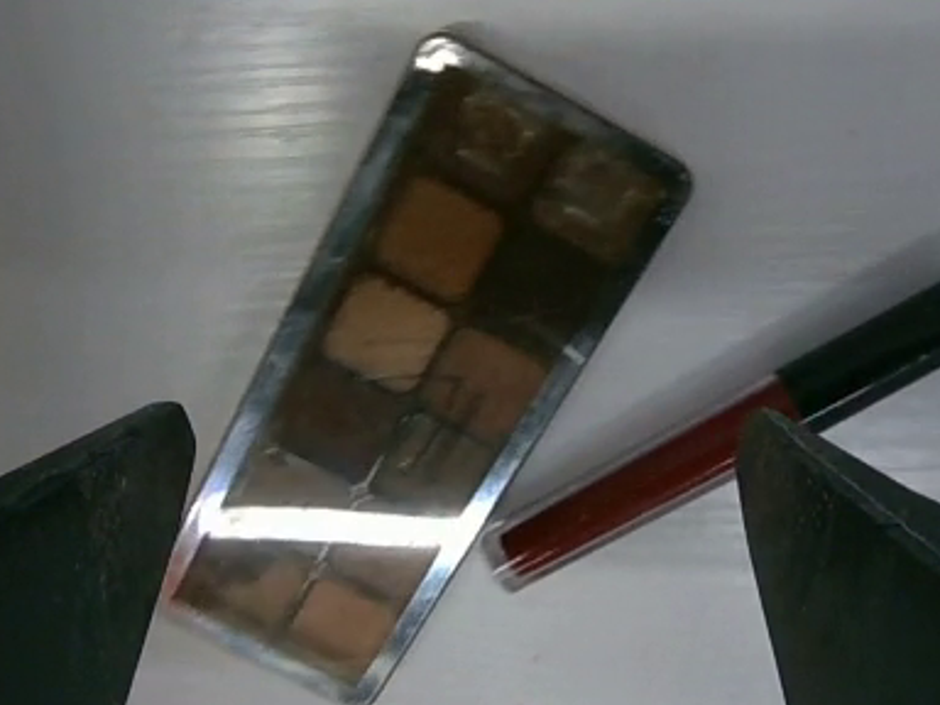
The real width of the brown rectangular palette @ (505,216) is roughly 2.1 in.
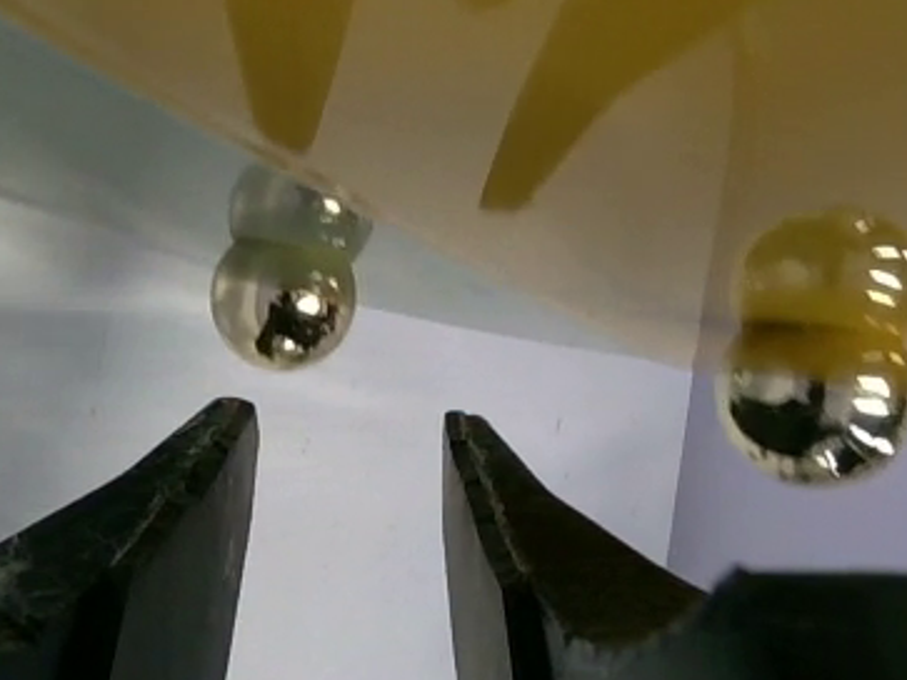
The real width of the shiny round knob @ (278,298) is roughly 0.9 in.
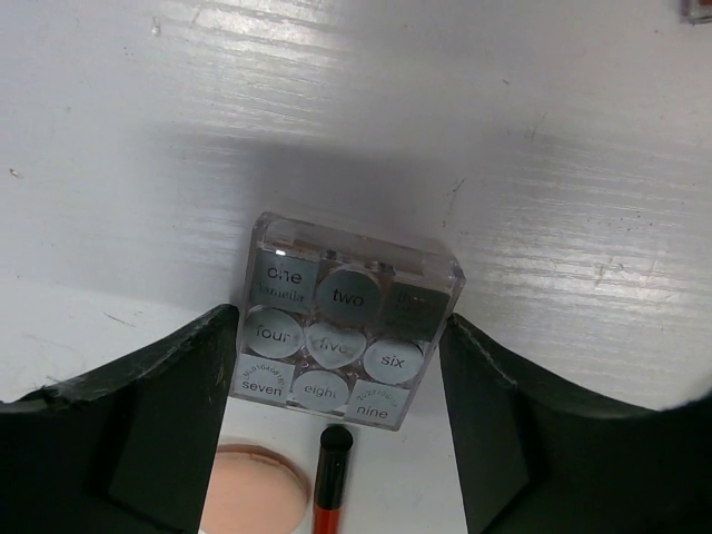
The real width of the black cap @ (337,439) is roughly 0.5 in.
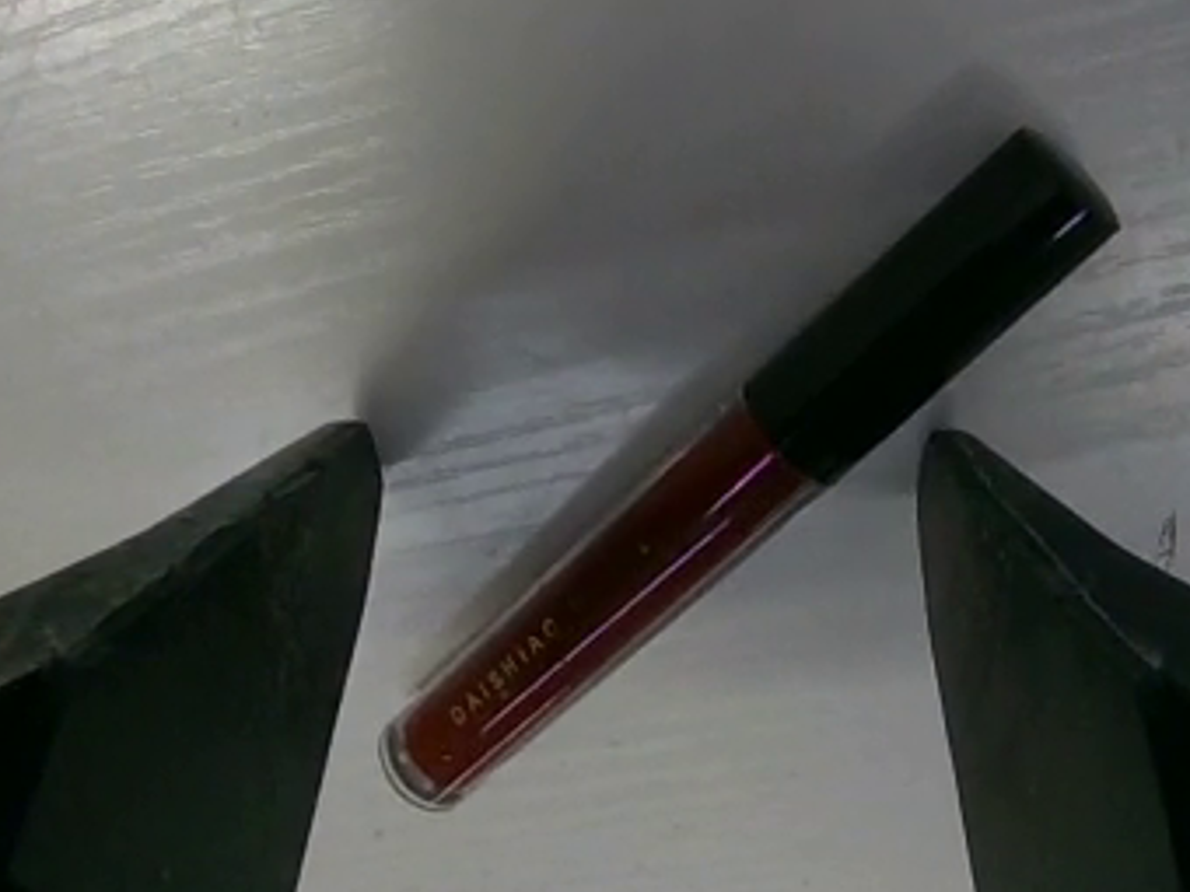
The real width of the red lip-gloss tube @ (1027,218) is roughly 0.5 in.
